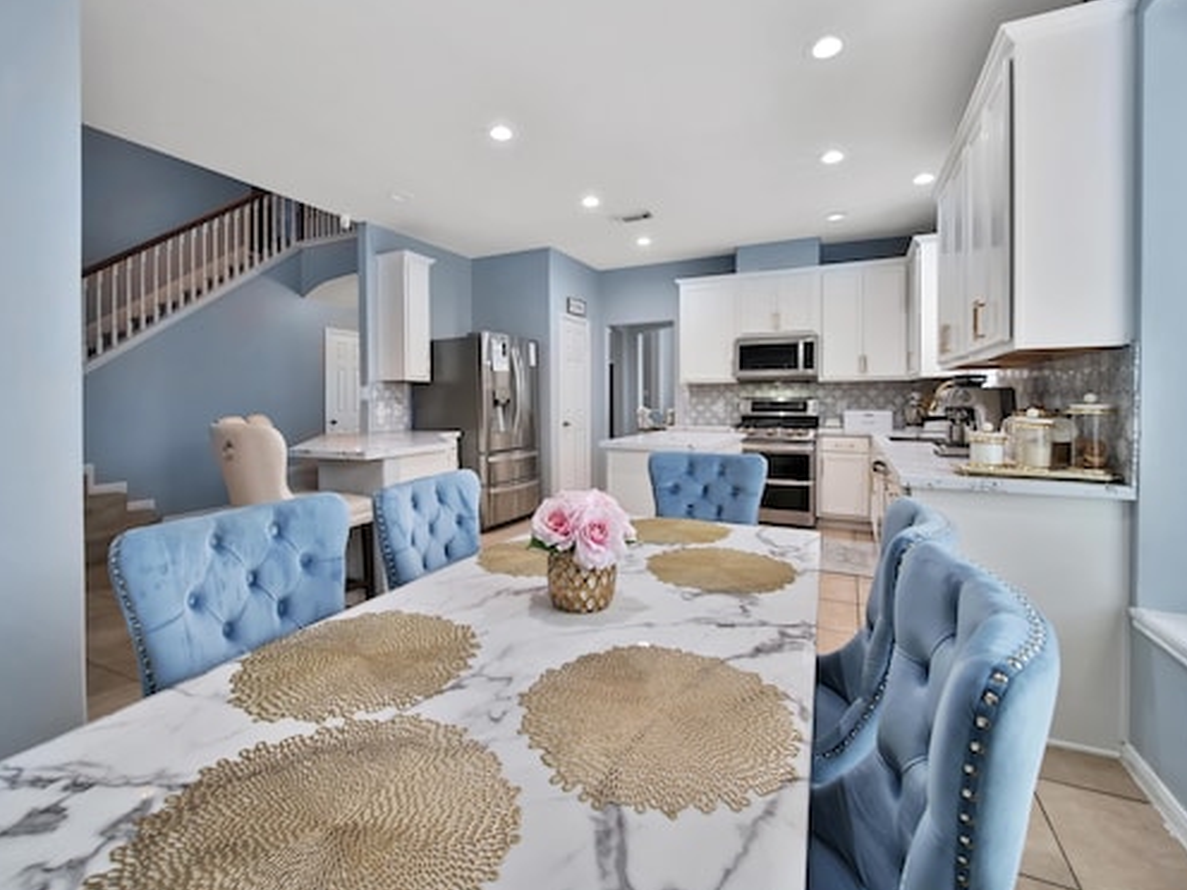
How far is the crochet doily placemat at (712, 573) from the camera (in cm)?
147.7
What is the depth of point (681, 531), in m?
1.881
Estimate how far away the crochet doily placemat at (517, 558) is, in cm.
157.2
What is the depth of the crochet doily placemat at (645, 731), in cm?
77.3
